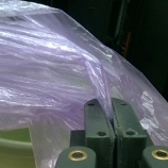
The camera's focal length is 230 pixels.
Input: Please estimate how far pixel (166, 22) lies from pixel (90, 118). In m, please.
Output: about 1.754m
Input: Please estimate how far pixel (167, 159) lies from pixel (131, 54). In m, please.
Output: about 2.084m
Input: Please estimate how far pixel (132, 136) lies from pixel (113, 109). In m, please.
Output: about 0.025m
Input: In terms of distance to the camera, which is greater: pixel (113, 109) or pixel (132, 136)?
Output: pixel (113, 109)
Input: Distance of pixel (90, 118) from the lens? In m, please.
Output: about 0.090m
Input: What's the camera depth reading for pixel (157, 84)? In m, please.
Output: about 1.767m
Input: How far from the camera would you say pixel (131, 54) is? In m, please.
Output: about 2.092m
